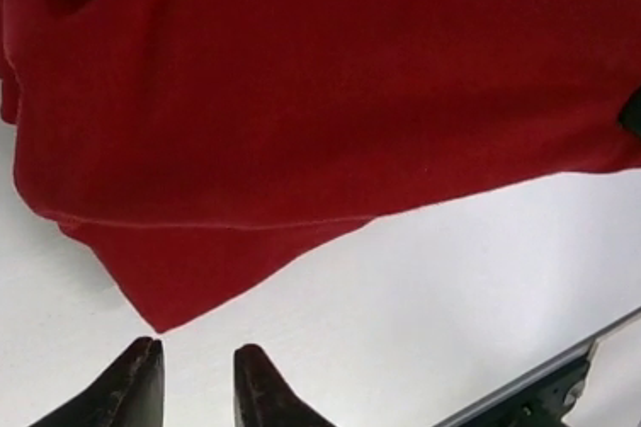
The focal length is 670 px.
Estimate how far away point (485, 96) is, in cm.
18.5
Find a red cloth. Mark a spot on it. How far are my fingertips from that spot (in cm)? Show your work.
Where the fingertips would meet: pixel (199, 342), depth ~ 14.9 cm
Red cloth: pixel (264, 51), depth ~ 17.6 cm
Forward = object depth - fingertip depth = 17.6 - 14.9 = 2.7 cm
Right of the fingertips ~ 1.6 cm
Down from the fingertips ~ -7.4 cm
Total distance = sqrt(forward**2 + right**2 + down**2) = sqrt(2.7**2 + 1.6**2 + (-7.4)**2) = 8.0 cm
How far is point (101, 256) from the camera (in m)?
0.233
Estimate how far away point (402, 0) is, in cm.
17.9
